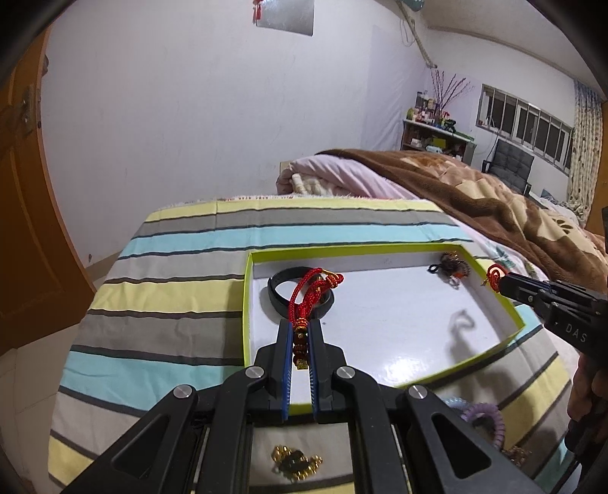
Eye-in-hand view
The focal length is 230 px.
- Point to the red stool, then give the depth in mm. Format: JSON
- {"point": null, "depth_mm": null}
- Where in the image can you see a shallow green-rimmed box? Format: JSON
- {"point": [247, 304]}
